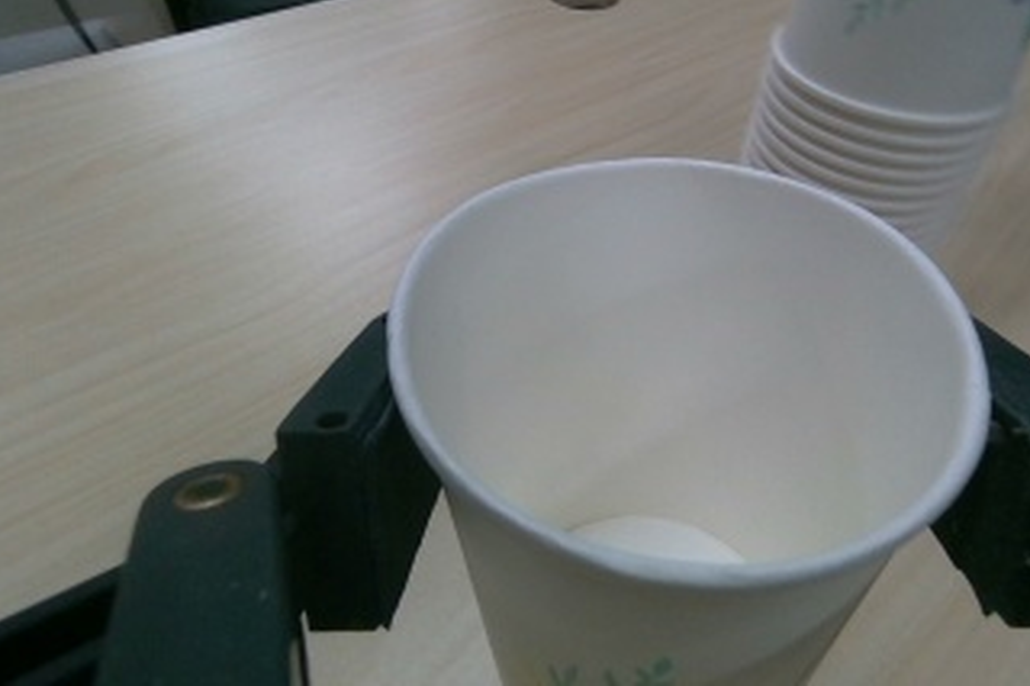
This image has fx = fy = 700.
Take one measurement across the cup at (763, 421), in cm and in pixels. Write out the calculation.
Real size: about 5.5 cm
Edges: (407, 421), (986, 421)
Size in pixels = 986 - 407 = 579 px
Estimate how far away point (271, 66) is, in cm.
37.8
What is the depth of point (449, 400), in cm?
8.8
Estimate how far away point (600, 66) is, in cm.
40.7
